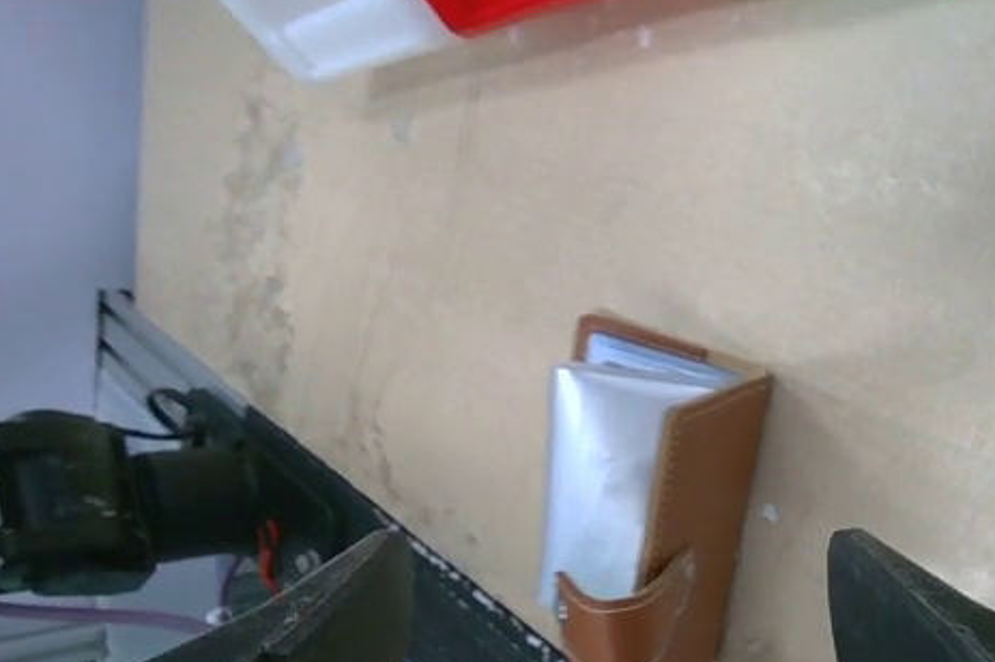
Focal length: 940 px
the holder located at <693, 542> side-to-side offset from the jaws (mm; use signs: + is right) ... 21
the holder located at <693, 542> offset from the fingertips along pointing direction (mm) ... 67
